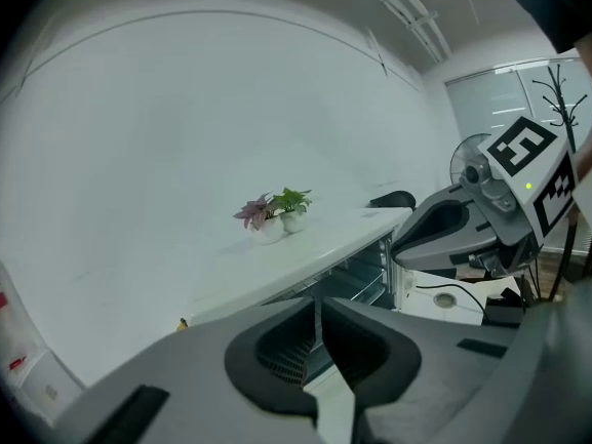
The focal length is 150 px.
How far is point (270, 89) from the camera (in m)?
0.520
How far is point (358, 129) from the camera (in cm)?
80.4
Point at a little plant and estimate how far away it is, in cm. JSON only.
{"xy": [255, 212], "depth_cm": 24.1}
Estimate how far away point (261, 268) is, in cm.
18.2
